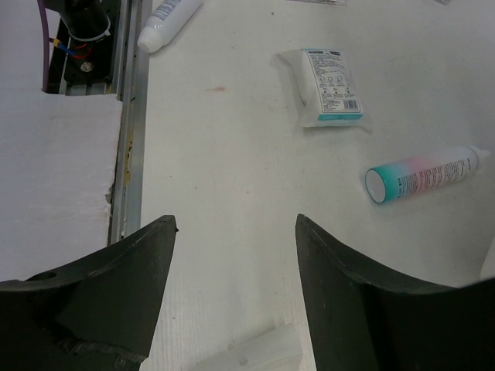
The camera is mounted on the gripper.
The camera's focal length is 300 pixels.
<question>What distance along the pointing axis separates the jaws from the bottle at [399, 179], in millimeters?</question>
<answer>Roughly 147 millimeters.</answer>
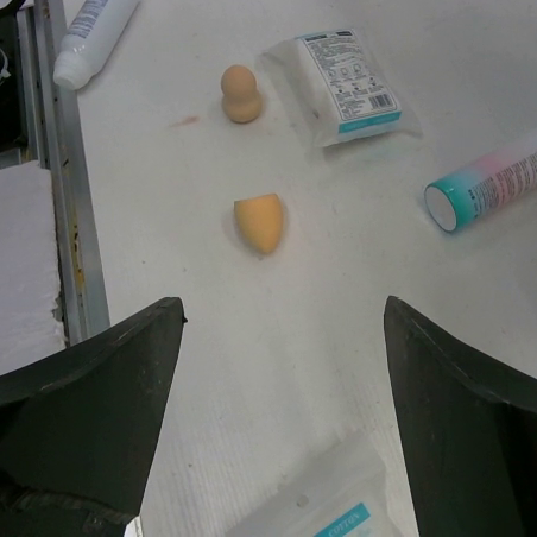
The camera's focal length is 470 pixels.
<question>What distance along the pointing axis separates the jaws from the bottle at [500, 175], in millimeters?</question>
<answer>Roughly 205 millimeters.</answer>
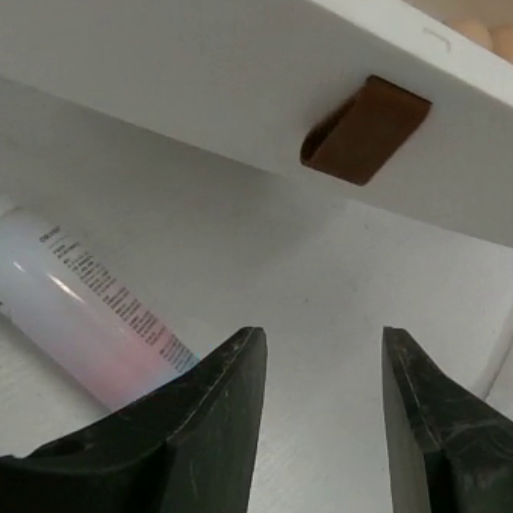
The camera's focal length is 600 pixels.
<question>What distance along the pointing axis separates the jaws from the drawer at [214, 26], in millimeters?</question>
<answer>Roughly 49 millimeters.</answer>
